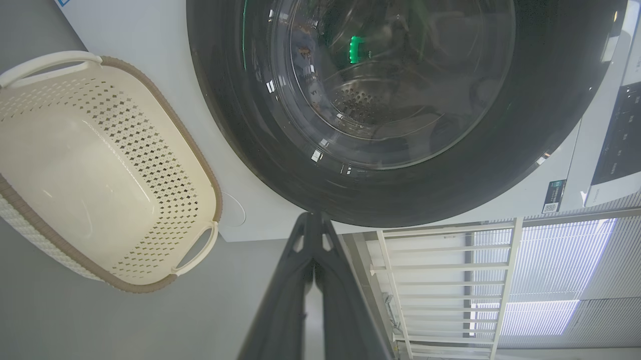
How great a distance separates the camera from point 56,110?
315mm

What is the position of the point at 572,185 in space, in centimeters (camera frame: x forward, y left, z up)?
(34.1, -36.4, -1.7)

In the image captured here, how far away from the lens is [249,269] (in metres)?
0.655

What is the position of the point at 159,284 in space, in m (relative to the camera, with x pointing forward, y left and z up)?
(0.296, 0.202, -0.138)

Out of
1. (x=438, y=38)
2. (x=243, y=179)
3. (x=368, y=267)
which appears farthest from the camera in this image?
(x=368, y=267)

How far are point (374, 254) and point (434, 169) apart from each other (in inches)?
48.55

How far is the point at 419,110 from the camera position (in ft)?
1.103

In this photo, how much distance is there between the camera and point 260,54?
309mm

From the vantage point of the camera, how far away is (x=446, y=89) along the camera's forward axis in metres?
0.313

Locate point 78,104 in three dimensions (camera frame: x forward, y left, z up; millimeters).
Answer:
(332, 351, 100)

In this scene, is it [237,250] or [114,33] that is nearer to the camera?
[114,33]

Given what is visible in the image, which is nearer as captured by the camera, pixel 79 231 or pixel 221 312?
pixel 79 231

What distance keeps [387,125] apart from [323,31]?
0.155m

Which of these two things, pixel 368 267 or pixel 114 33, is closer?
pixel 114 33

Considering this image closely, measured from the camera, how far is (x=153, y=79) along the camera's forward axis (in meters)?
0.364

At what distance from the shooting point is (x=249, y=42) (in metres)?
0.295

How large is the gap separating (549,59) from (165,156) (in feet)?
1.759

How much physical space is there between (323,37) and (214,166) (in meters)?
0.289

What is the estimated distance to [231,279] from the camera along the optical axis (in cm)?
58.0

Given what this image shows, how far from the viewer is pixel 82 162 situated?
342mm

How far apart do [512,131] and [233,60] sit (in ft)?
1.162

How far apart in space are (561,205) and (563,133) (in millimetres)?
160

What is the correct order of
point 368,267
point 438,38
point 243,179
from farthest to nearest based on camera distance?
1. point 368,267
2. point 243,179
3. point 438,38
